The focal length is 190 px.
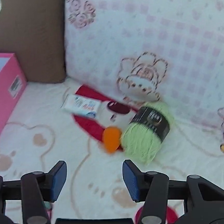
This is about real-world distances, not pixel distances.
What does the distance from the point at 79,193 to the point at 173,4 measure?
1.227 feet

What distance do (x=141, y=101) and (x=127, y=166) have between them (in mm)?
328

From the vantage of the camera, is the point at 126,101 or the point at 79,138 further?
the point at 126,101

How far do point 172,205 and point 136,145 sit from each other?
0.435 ft

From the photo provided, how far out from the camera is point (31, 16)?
14.30 inches

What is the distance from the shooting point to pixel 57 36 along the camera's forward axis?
0.421 metres

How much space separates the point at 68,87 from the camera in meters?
0.487

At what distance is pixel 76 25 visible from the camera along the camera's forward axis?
0.371 m

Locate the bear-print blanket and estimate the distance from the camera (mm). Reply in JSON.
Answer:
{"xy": [43, 149], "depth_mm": 381}

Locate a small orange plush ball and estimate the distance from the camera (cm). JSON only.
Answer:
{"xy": [112, 140], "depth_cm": 37.4}

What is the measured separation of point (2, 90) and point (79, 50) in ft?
0.635

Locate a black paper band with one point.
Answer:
(154, 122)

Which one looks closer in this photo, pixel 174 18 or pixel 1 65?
pixel 174 18

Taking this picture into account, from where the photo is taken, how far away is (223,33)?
0.279m

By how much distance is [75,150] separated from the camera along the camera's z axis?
38.3 centimetres

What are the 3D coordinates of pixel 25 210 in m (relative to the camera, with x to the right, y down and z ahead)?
(-0.030, 0.035, 0.058)

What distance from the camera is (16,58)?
0.423m

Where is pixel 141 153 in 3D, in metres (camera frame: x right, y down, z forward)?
(0.053, 0.073, 0.334)

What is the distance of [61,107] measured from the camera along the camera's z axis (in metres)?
0.445

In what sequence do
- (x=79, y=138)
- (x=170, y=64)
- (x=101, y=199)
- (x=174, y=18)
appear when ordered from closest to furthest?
(x=174, y=18) → (x=101, y=199) → (x=170, y=64) → (x=79, y=138)
